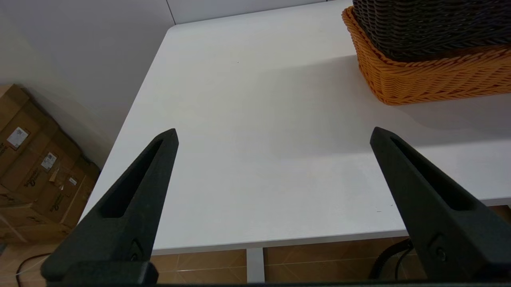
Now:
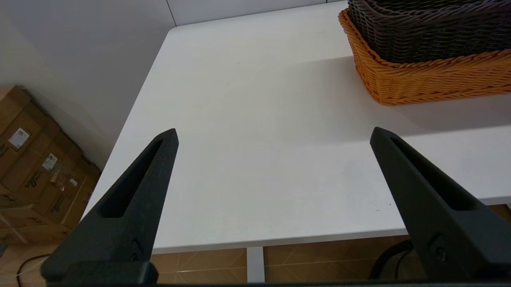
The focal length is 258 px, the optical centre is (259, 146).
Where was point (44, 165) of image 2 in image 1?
[43, 164]
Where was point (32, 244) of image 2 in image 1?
[31, 243]
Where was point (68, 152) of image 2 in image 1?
[68, 151]
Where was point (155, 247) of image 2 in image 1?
[155, 248]
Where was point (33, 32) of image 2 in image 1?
[31, 30]
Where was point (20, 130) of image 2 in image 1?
[18, 129]
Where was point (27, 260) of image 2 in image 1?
[26, 260]
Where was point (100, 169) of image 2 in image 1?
[100, 168]
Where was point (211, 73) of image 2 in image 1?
[212, 72]
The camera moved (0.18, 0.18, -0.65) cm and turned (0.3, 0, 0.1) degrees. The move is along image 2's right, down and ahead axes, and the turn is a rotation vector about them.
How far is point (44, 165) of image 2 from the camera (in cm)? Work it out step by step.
Match in image 1: (43, 164)
Lens distortion: small
Corrected for the turn = (43, 164) rotated by (-0.3, 0, -0.1) degrees = (43, 166)
Disparity in x = 43 - 44 = -1 px, too small to triangulate
Depth ≈ 89.1 cm
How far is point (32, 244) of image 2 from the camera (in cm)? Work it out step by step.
Match in image 1: (31, 243)
Lens distortion: small
Corrected for the turn = (31, 243) rotated by (-0.3, 0, -0.1) degrees = (31, 245)
Disparity in x = 31 - 32 = -1 px, too small to triangulate
Depth ≈ 107.8 cm
